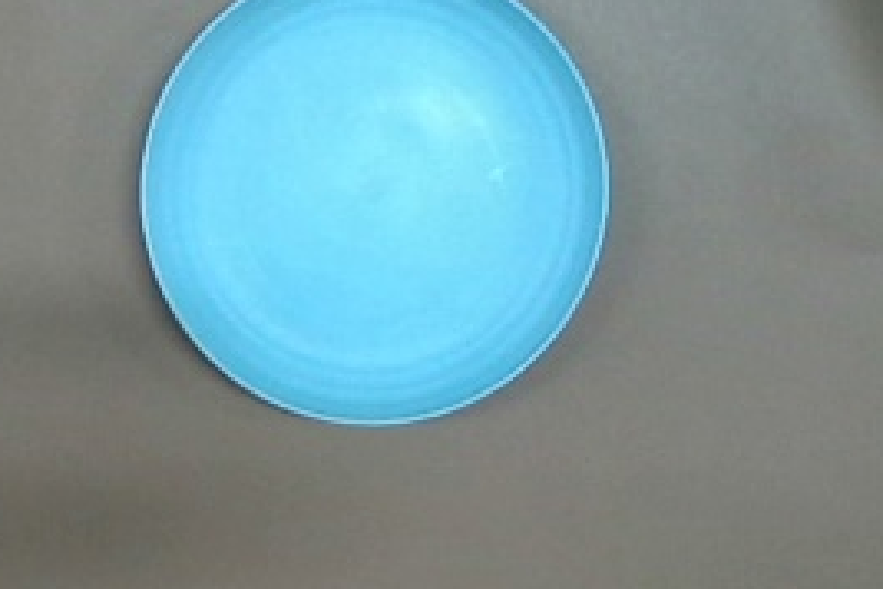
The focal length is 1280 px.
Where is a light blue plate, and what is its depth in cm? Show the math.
Pixel: (375, 183)
Endpoints: (140, 190), (610, 190)
Span in the image = 610 - 140 = 470 px
True span ≈ 20.4 cm
Distance = focal length * true span / span in the image = 1280 * 20.4 / 470 = 55.6 cm
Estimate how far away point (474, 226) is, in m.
0.56
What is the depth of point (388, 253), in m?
0.56
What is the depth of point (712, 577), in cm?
59.4
